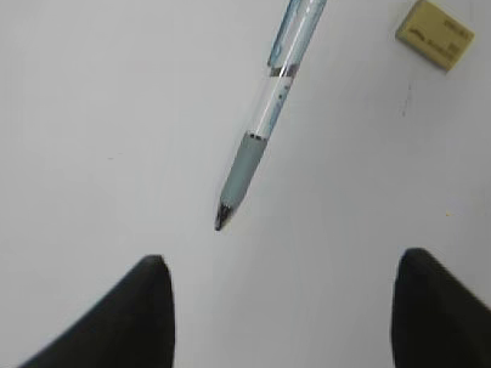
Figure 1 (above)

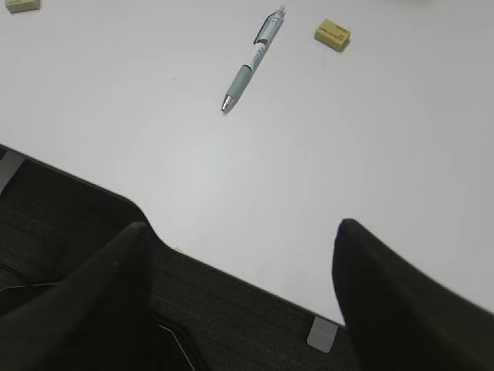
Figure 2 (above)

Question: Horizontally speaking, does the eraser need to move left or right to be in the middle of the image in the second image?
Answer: left

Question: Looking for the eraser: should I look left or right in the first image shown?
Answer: right

